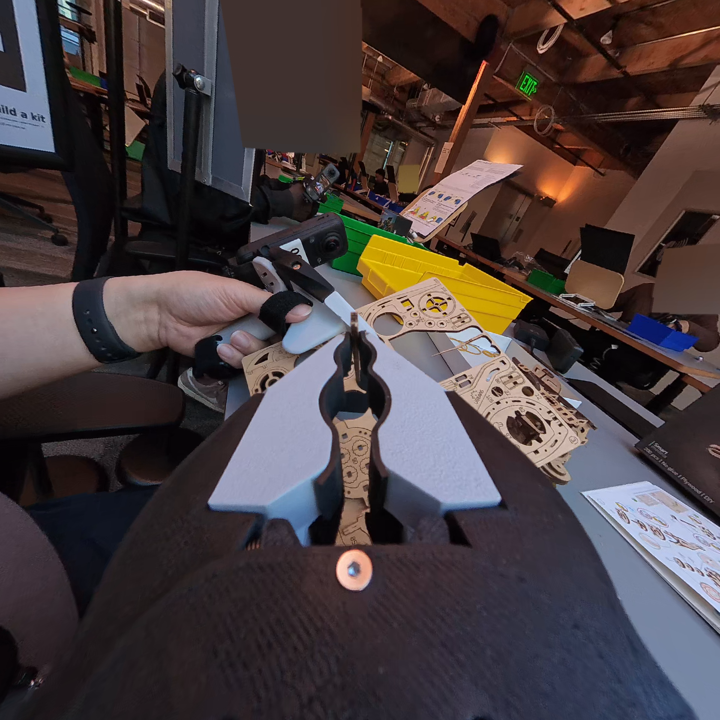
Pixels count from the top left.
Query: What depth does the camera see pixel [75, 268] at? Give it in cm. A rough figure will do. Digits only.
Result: 79
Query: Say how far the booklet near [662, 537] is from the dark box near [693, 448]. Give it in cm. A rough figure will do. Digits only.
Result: 17
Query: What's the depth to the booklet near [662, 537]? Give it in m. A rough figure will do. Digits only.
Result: 0.27
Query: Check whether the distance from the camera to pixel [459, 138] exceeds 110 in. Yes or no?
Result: Yes
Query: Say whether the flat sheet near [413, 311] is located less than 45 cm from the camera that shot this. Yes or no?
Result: Yes
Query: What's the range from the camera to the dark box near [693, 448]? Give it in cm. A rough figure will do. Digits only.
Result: 36
